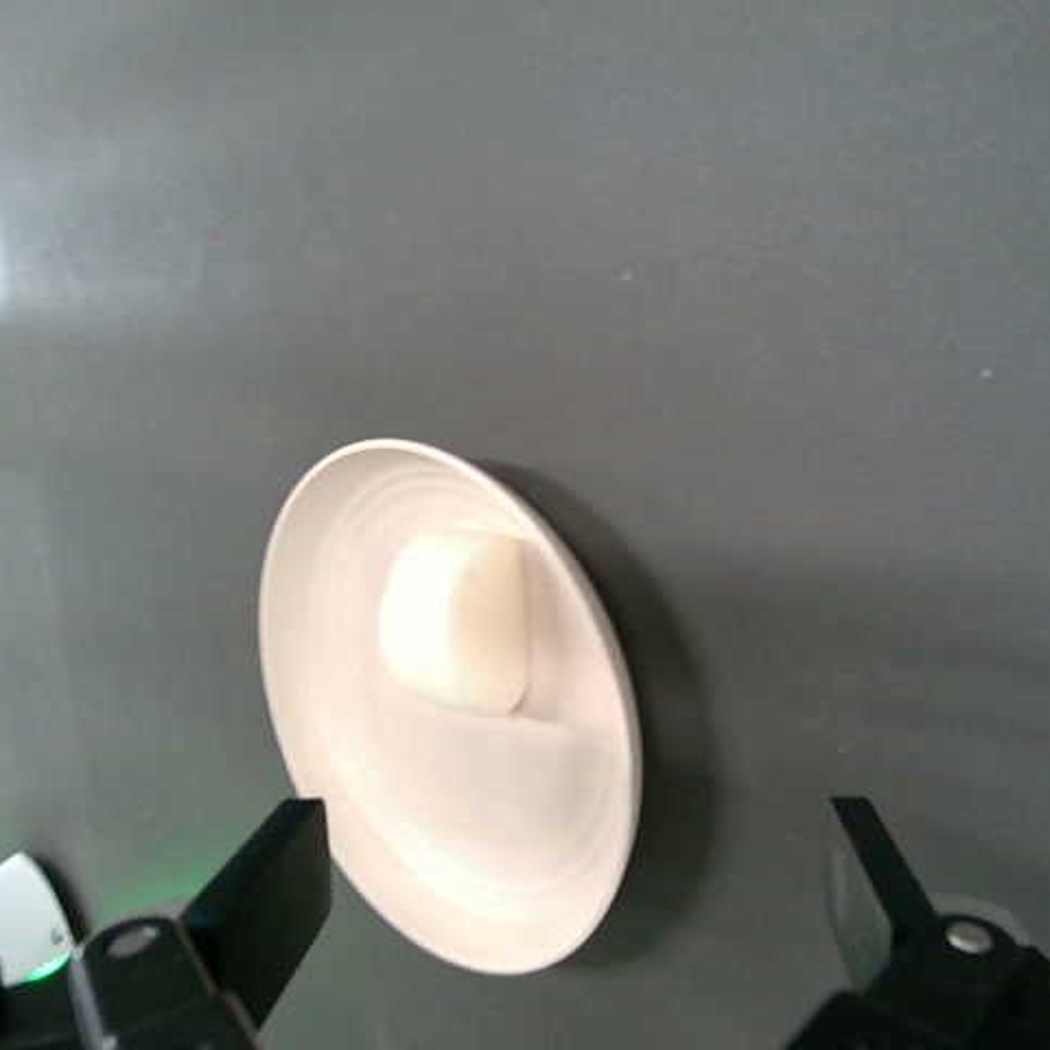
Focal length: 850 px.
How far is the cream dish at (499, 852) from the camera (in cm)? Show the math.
True span ≈ 19.3 cm
Opposite edges: (328, 455), (574, 948)
Span in the image = √((574 - 328)² + (948 - 455)²) = 551 px
Depth = focal length × true span / span in the image = 850 × 19.3 / 551 = 29.8 cm
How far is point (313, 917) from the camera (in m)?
0.145
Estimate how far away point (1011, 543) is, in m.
0.204
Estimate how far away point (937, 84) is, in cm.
19.7
